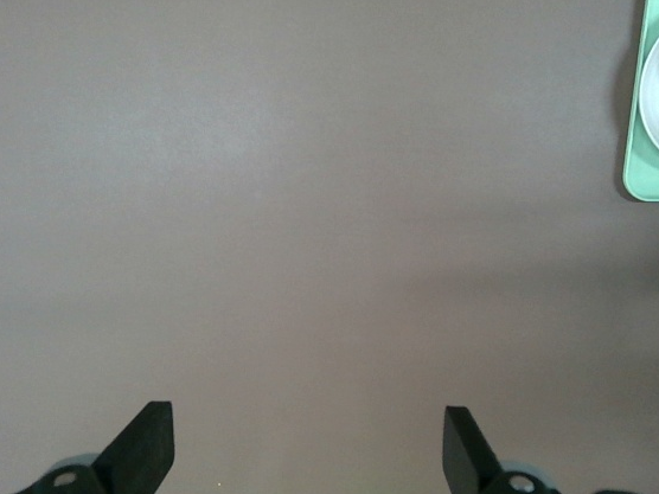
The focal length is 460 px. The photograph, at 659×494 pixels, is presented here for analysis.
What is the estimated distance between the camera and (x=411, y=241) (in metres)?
0.60

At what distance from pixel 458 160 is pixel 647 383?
1.332 ft

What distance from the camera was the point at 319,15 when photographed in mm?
556

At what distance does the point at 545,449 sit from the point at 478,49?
548 millimetres

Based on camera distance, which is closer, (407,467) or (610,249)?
(610,249)

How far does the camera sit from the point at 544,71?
0.55 meters

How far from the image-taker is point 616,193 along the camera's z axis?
1.883 feet

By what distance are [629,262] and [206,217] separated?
55.5cm

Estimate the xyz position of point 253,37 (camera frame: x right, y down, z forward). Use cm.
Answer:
(-9.3, -25.5, 56.3)

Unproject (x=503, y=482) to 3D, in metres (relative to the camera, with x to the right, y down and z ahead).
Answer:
(0.041, 0.056, 0.107)

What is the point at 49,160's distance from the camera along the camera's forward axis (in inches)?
23.64

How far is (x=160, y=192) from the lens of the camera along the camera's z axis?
601 mm

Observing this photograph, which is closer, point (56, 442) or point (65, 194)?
point (65, 194)

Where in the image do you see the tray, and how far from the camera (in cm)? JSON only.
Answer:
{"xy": [642, 135], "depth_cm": 55.6}

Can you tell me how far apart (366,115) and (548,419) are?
1.590ft

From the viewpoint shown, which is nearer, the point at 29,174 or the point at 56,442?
the point at 29,174

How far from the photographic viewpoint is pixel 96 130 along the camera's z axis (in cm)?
59.1

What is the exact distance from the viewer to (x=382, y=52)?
0.56 meters
